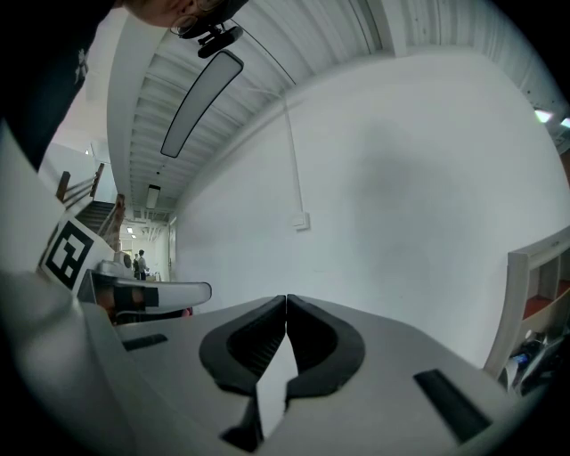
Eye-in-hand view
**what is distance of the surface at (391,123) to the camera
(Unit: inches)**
19.3 inches

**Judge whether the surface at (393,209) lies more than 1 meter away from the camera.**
no

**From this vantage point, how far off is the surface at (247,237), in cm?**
105.6 centimeters

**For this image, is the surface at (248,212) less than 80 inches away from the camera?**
yes

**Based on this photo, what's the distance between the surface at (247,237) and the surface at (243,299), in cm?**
54.8 centimeters

